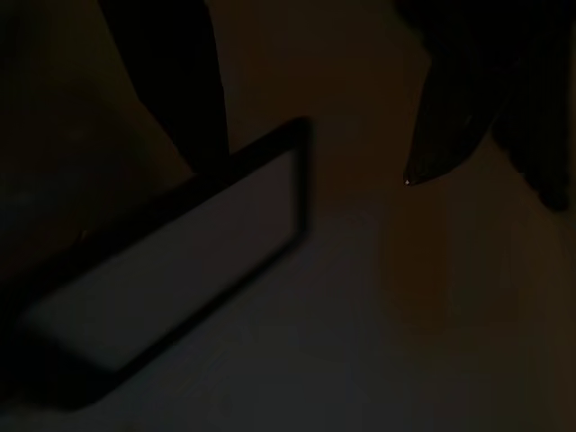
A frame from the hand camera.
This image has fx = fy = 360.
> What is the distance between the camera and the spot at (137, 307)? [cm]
That's 11.8 centimeters.
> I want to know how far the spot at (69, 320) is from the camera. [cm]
The spot at (69, 320) sits about 10.8 centimeters away.
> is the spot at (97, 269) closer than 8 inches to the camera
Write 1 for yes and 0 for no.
1
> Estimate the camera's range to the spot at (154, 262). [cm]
I'd estimate 11.4 centimeters.
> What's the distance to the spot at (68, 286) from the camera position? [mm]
Around 102 millimeters.
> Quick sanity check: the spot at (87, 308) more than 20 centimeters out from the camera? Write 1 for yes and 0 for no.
0
